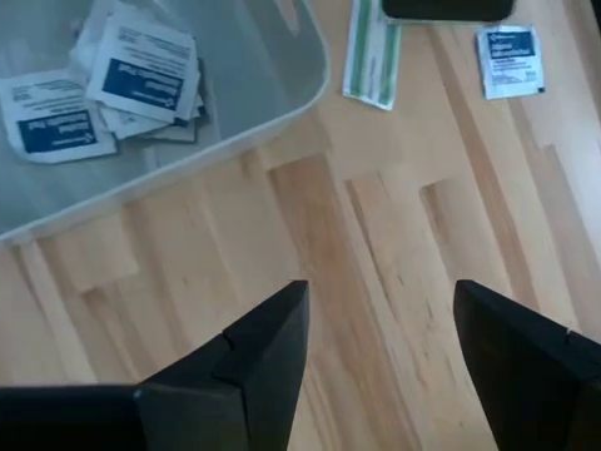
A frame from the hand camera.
In gripper coordinates, how is the stray packet at (56, 132) offset from the fingertips?
left: 6.7 inches, up: 1.1 inches, forward: 4.9 inches
How far the fingers are from the grey bin at (14, 199)?
8.7 inches
In the image from the wrist camera, what shift lines the gripper up on the white packet at (143, 82)?
left: 4.9 inches, up: 2.0 inches
Does the narrow green-striped strip packet at (373, 38) lie closer than 6 inches to the tips of the claw? Answer yes or no.
no
remaining fingertip advance to the white packet at (143, 82)?
5.5 inches
